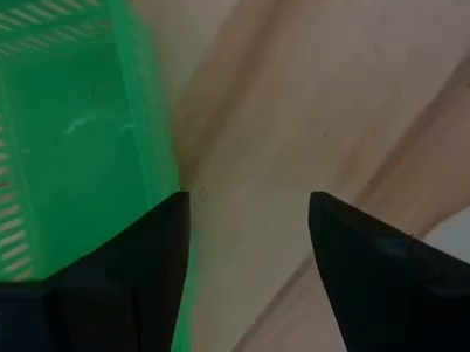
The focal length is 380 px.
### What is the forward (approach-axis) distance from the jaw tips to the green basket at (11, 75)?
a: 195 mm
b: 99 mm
b

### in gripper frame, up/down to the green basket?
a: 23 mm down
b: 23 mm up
b

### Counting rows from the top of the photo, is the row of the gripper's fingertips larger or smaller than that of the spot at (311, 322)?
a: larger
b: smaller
b

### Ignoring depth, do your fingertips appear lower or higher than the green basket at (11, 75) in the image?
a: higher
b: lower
b

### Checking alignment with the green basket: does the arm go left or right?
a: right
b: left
b

